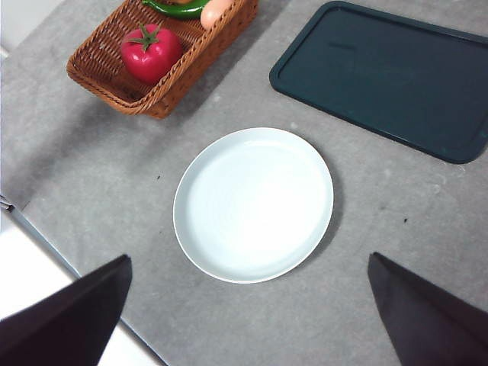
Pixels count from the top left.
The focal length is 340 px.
The left/right gap between the gripper fingers and the dark flat tray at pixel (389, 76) measures 16.7 cm to the right.
From the end effector fingertips to the pale round plate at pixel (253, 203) it is 27.4 cm.
To line the gripper up with the red tomato, it should move 13.3 cm to the left and 6.7 cm up.
From the fingertips, the distance to the brown wicker basket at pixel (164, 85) comes to 36.5 cm.
Along the tool axis, the dark flat tray sits beyond the tool tip by 32.9 cm.
On the wrist cam picture, the dark flat tray is away from where the fingers aim, vertically, by 4.0 cm up.
The range from the camera to the red tomato is 46.0 cm.
